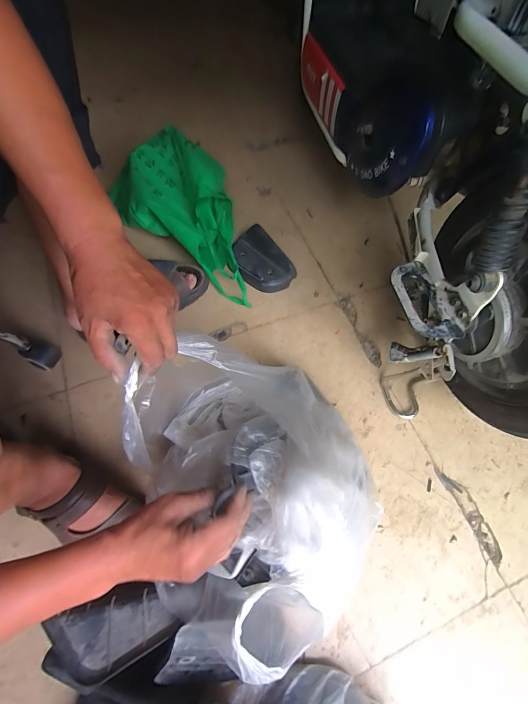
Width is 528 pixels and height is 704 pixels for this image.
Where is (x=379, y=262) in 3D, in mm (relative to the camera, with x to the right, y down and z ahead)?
(287, -215, 800)

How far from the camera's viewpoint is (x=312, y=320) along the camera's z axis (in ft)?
2.362

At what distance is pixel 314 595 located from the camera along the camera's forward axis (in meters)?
0.334

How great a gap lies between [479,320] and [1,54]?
554 mm

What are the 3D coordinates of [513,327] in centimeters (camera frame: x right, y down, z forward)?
(32.5, -2.9, 40.9)

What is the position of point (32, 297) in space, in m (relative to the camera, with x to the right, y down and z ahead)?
(-0.499, -0.114, 0.746)

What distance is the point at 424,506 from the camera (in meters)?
0.544

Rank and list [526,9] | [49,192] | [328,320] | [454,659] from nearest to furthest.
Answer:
[49,192], [526,9], [454,659], [328,320]

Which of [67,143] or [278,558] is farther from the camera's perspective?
[278,558]

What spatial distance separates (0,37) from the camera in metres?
0.283

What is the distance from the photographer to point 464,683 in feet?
1.448

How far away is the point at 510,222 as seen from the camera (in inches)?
13.15

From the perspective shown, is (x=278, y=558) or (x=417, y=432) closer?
(x=278, y=558)

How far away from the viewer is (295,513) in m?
0.337

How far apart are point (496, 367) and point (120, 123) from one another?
1.257m

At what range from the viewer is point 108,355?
0.331 m

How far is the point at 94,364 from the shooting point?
662mm

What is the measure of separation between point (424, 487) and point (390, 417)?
0.437 feet

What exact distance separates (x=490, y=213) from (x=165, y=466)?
0.617 m

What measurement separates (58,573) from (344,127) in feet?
2.594

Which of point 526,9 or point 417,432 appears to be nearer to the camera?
point 526,9

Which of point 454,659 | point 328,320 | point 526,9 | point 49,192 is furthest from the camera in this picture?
point 328,320

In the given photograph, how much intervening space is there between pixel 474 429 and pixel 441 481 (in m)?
0.129
